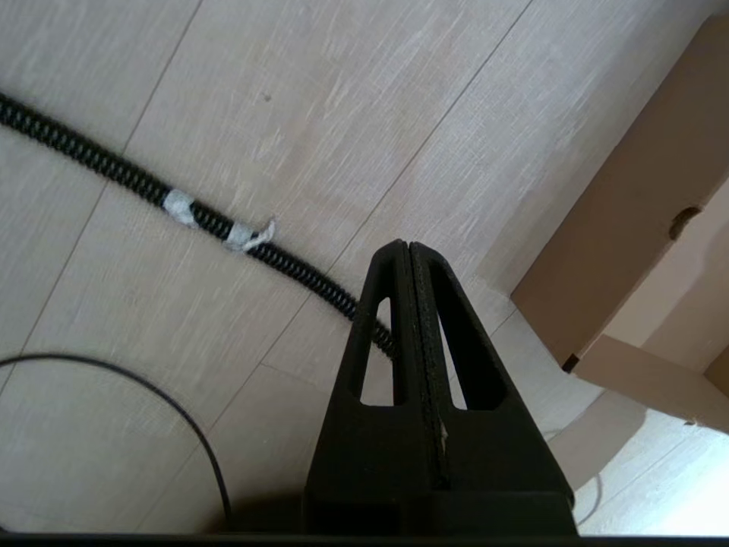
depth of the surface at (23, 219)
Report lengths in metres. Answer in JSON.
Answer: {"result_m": 0.409}
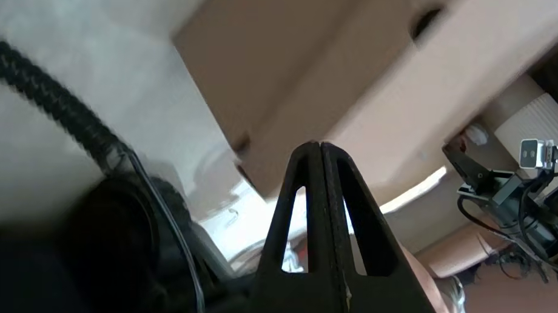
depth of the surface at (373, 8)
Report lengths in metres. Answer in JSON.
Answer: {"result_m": 0.232}
